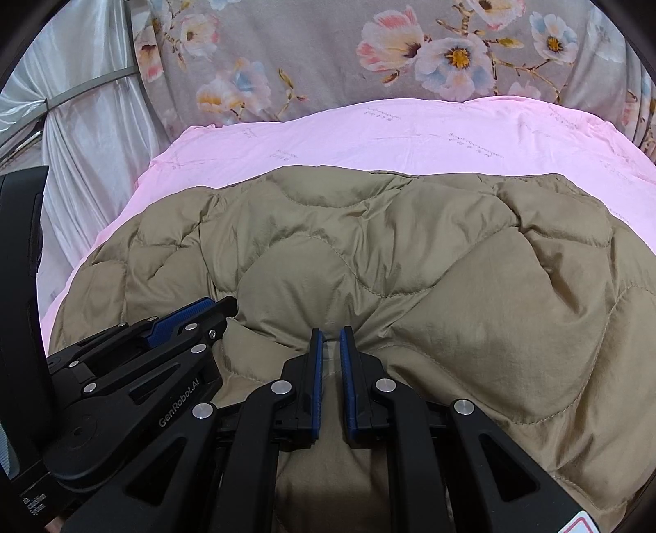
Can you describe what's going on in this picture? Black gripper jaws with blue pads reach toward a puffy, quilted olive-khaki item that looks like a padded garment. Behind it are a plain pink cloth and a grey floral fabric. Shiny pale fabric hangs at the upper left.
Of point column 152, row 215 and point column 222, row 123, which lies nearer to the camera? Point column 152, row 215.
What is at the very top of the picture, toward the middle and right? Grey fabric with a floral print
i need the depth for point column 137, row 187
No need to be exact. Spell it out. Fifty-seven centimetres.
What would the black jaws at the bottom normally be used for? Gripping and picking things up
